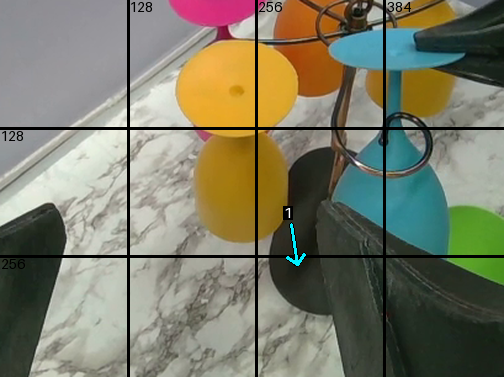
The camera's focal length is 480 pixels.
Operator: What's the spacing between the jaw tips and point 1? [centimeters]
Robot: 43.8 centimetres
